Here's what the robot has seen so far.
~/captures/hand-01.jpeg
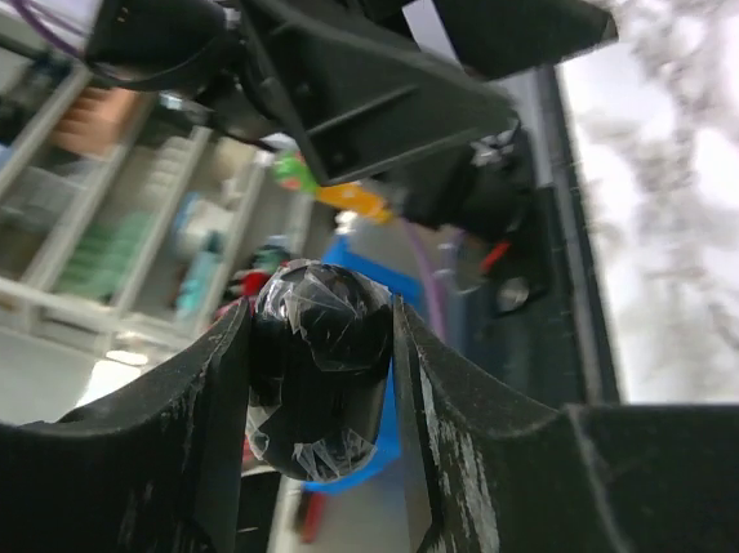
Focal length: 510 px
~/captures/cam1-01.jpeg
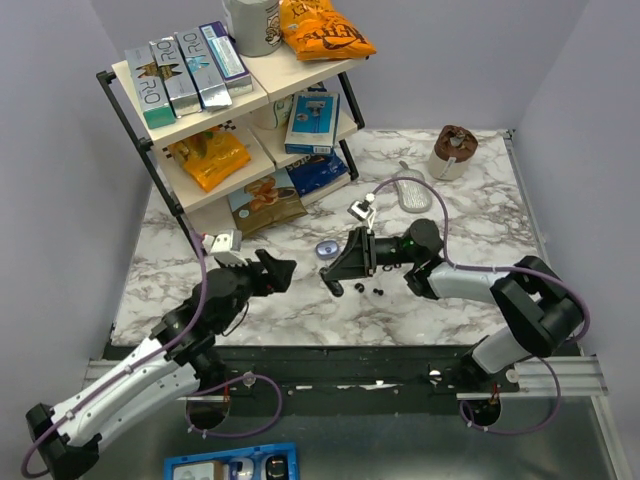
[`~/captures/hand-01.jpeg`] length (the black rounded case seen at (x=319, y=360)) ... 6 centimetres
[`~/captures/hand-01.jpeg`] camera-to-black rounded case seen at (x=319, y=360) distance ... 13 centimetres
